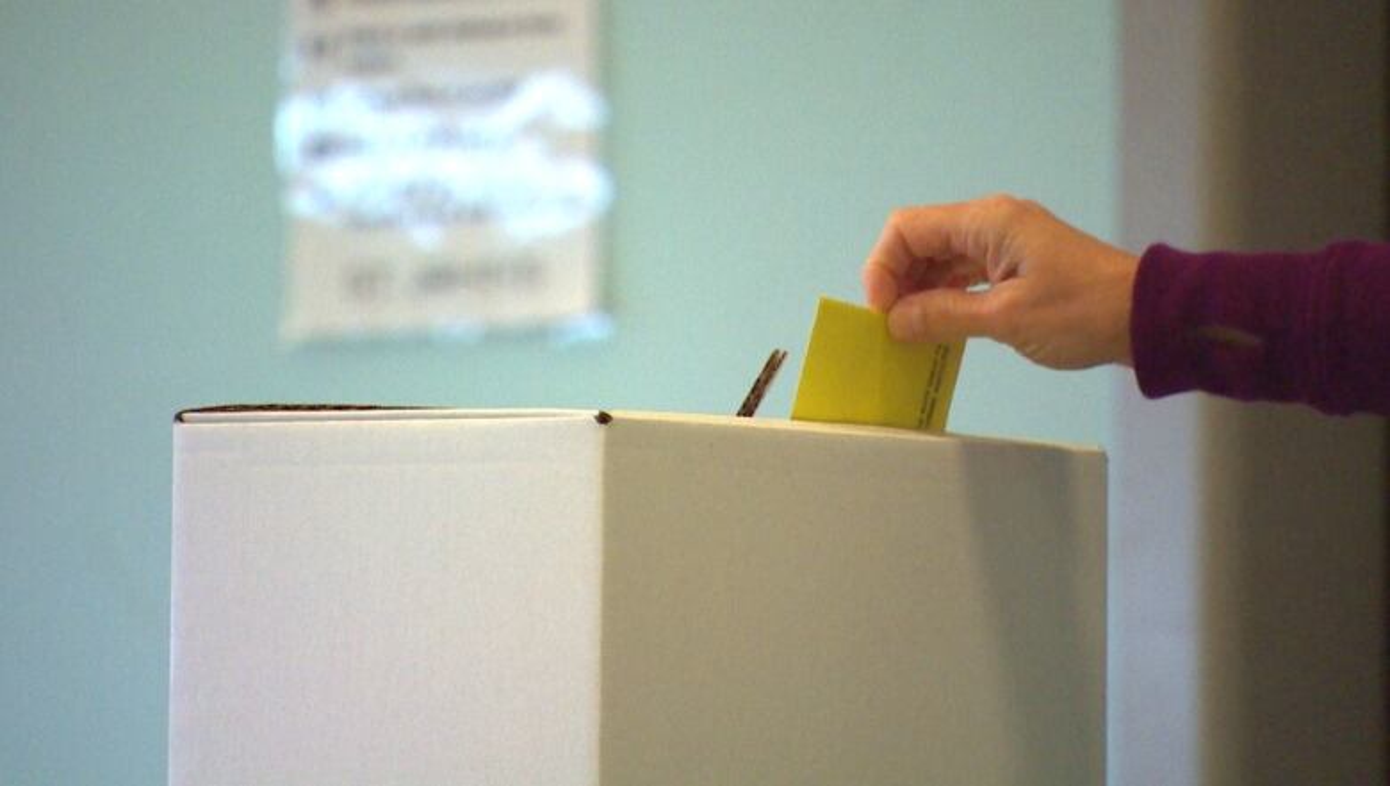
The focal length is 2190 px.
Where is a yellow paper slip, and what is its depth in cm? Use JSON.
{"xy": [874, 373], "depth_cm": 108.5}
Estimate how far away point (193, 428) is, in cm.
98.8
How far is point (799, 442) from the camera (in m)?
0.987
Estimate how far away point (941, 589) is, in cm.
104.6
